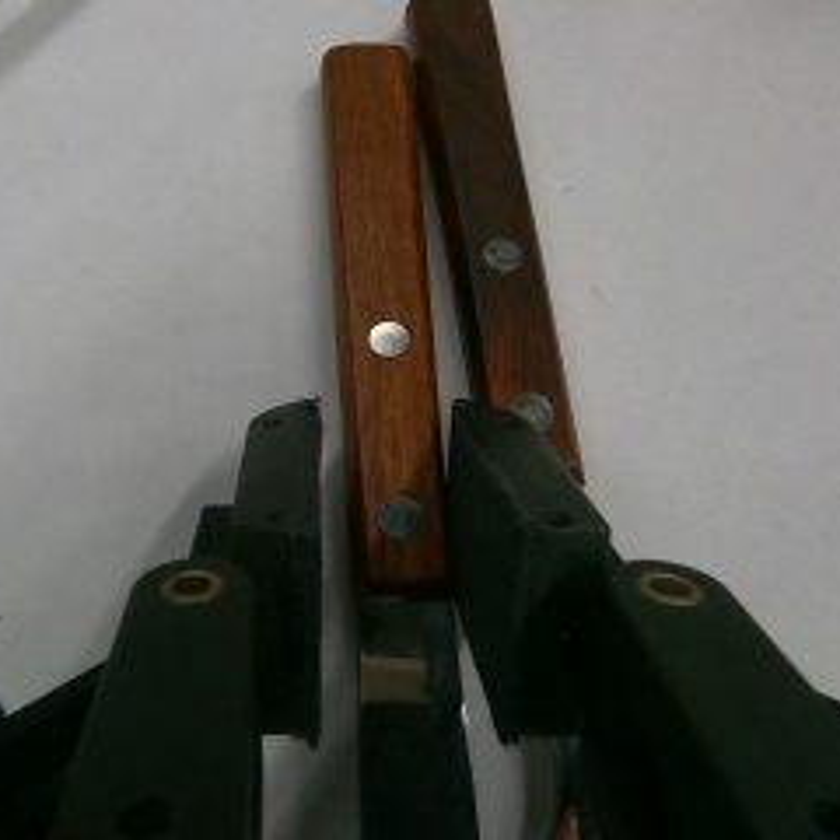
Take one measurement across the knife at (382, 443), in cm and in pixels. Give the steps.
Real size ≈ 1.1 cm
Endpoints: (345, 445), (440, 440)
Size in pixels = √((440 - 345)² + (445 - 440)²) = 95 px
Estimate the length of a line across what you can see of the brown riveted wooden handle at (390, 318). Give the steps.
Real size ≈ 1.2 cm
Endpoints: (336, 322), (427, 317)
Size in pixels = √((427 - 336)² + (322 - 317)²) = 91 px
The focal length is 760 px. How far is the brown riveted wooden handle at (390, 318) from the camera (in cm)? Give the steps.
Depth = focal length × real size / size in pixels = 760 × 1.2 / 91 = 10.0 cm
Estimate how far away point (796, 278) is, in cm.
12.7
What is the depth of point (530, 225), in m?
0.119
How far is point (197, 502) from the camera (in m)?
0.114
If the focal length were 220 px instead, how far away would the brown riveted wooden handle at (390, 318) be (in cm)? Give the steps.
Depth = focal length × real size / size in pixels = 220 × 1.2 / 91 = 2.9 cm
